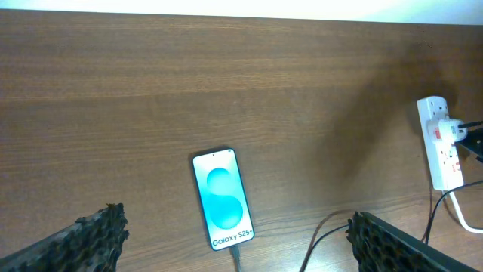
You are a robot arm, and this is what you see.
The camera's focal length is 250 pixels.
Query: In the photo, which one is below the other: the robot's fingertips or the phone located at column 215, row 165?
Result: the robot's fingertips
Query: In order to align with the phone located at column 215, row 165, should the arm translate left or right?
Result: left
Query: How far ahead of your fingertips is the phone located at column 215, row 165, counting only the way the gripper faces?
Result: approx. 280 millimeters
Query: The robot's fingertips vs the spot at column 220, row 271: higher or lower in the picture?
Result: higher
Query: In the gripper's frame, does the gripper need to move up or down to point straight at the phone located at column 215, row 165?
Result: down
